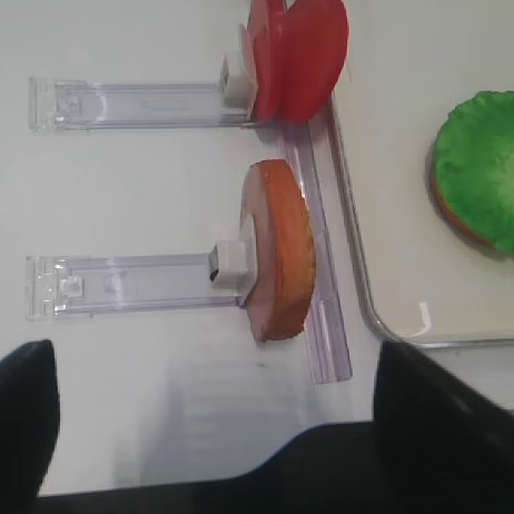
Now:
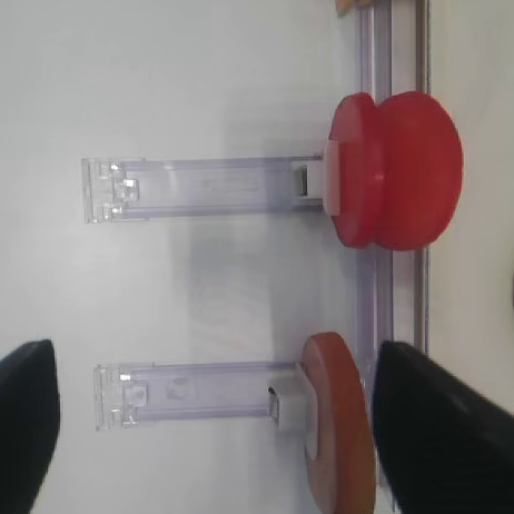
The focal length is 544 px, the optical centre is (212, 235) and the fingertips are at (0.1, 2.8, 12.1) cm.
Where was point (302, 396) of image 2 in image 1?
[240, 240]
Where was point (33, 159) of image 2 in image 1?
out of view
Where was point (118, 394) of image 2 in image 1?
[51, 285]
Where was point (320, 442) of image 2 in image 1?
[259, 263]
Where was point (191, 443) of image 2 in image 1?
[131, 338]
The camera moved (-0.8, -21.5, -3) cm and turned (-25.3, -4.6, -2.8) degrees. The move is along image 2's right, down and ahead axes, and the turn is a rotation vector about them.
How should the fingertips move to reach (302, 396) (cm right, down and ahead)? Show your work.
Same point in image 1: (240, 240)
Lens distortion: small
With the camera's turn undone = (240, 240) rotated by (25.3, 4.6, 2.8) degrees = (296, -14)
Shift in y = -14 - 396 = -410 px
Pixels from centre = -14 - 235 = -249 px
Depth = (focal length * move down - pixels from centre * move ahead) / shift = (544 * (-21.5) - (-249) * (-3)) / (-410) = (-11696 - 747) / (-410) = -12443 / (-410) = 30.3 cm
Right of the camera = (x - centre x) * depth / focal length = (302 - 212) * 30.3 / 544 = 5.0 cm
Down from the camera = (y - centre y) * depth / focal length = (396 - 235) * 30.3 / 544 = 9.0 cm
From the fingertips = (right, down, depth) - fingertips = (5.0, 9.0, 30.3) - (0.1, 2.8, 12.1) = (4.9, 6.2, 18.2) cm
If I closed now, would that point be between the fingertips? no
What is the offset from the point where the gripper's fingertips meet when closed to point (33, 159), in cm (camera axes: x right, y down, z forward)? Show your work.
Same point in image 1: out of view, so can't triangulate
Depth ≈ 32.8 cm
Right of the camera = (x - centre x) * depth / focal length = (33 - 212) * 32.8 / 544 = -10.8 cm
Down from the camera = (y - centre y) * depth / focal length = (159 - 235) * 32.8 / 544 = -4.6 cm
From the fingertips = (right, down, depth) - fingertips = (-10.8, -4.6, 32.8) - (0.1, 2.8, 12.1) = (-10.9, -7.4, 20.7) cm
If I closed now, would that point be between the fingertips? no
